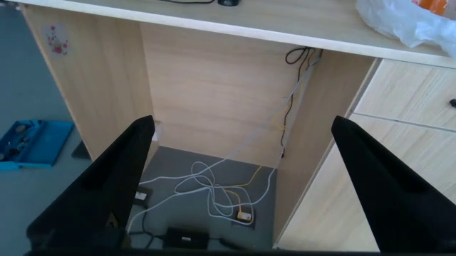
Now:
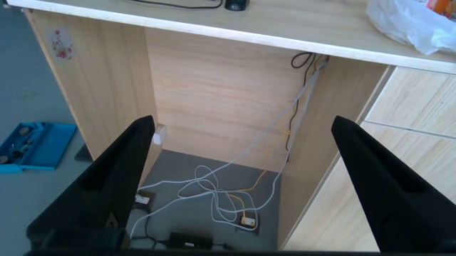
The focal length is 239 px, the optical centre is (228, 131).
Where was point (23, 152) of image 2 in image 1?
[19, 150]
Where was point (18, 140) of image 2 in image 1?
[15, 138]
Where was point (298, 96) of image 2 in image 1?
[292, 91]
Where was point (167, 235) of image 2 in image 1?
[164, 229]
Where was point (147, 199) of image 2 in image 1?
[144, 195]
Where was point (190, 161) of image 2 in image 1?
[187, 158]
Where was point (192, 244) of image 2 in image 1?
[189, 239]
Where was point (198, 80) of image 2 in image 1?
[194, 77]
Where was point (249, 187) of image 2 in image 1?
[244, 182]
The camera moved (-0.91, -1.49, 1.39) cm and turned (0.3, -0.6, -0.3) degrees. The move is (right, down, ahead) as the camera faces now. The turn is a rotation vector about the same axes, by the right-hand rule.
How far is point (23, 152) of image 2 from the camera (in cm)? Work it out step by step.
Match in image 1: (19, 150)
Lens distortion: small
Corrected for the turn = (19, 150) rotated by (-0.3, 0.6, 0.3) degrees = (23, 150)
Shift in y = 150 - 152 = -2 px, too small to triangulate
Depth ~ 142.8 cm
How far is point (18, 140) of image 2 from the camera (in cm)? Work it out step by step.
Match in image 1: (15, 138)
Lens distortion: small
Corrected for the turn = (15, 138) rotated by (-0.3, 0.6, 0.3) degrees = (19, 138)
Shift in y = 138 - 140 = -2 px, too small to triangulate
Depth ~ 148.9 cm
